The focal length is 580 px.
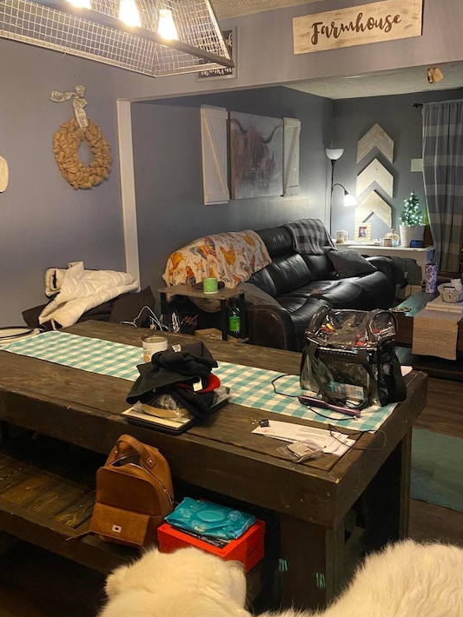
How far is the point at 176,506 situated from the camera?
5.27 feet

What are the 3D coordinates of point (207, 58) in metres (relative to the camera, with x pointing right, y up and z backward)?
(-0.08, 0.84, -1.91)

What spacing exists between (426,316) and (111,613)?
358cm

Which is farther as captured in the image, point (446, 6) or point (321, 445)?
point (446, 6)

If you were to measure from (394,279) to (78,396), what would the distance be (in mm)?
4899

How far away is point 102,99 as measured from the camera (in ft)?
12.2

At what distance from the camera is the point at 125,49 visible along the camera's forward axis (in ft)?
7.44

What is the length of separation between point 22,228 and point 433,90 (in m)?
5.31

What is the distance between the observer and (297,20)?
2883 millimetres

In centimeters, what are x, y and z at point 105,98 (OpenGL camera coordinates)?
(-83, 138, -375)

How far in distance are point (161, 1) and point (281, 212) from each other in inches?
176

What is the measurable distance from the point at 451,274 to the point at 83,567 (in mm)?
5528

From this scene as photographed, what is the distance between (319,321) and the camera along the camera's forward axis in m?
1.84

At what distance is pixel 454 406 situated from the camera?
365 centimetres

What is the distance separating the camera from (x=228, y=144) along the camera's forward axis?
16.9ft

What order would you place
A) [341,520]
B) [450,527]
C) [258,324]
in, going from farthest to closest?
[258,324], [450,527], [341,520]

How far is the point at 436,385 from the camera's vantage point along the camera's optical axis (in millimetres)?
3988

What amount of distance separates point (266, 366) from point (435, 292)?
3.42 m

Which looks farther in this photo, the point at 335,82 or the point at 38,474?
the point at 335,82

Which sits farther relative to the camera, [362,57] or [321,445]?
[362,57]

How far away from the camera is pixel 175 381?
5.25 ft

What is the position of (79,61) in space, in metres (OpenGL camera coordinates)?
(-0.94, 1.54, -3.53)

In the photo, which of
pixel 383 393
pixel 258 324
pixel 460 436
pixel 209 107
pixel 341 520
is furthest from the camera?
pixel 209 107
